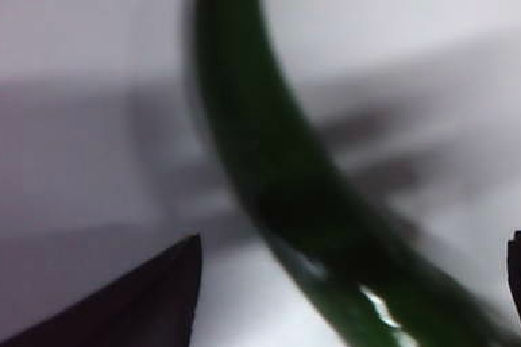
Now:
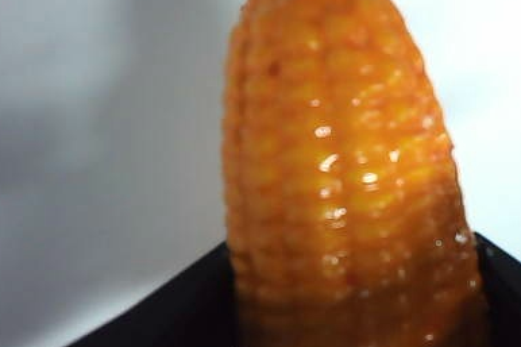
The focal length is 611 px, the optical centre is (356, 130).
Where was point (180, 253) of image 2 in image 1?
out of view
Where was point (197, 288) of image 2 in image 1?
on the gripper
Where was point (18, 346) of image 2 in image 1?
out of view
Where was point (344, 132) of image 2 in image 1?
out of view
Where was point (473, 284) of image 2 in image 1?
on the gripper
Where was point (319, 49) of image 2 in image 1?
out of view
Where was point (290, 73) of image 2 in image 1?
out of view
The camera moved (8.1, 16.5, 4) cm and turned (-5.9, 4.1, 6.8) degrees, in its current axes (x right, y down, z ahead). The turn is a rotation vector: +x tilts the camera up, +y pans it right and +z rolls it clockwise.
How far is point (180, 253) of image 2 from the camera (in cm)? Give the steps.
Same point in image 1: out of view, so can't triangulate
Depth by eye ≈ 17.9 cm
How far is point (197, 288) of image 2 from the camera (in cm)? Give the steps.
Same point in image 1: it moves with the camera, so can't triangulate
Depth by eye ≈ 10.3 cm
